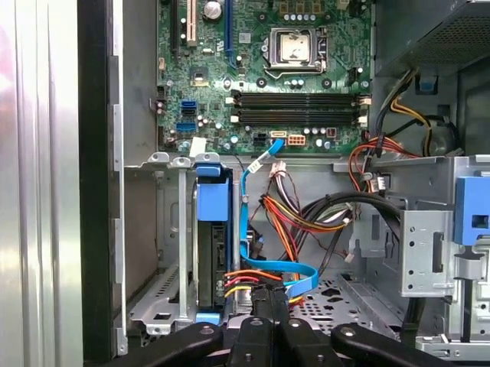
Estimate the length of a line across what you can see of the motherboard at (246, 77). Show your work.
True size: about 24.7 cm
Opposite edges: (158, 77), (369, 77)
Size in the image = 369 - 158 = 211 px
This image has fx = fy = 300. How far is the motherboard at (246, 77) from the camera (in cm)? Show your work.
Depth = focal length * true size / size in the image = 300 * 24.7 / 211 = 35.1 cm
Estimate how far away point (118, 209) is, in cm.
20.8
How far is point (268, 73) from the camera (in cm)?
34.9
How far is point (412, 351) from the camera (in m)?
0.10
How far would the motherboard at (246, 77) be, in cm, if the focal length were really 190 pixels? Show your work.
Depth = focal length * true size / size in the image = 190 * 24.7 / 211 = 22.2 cm
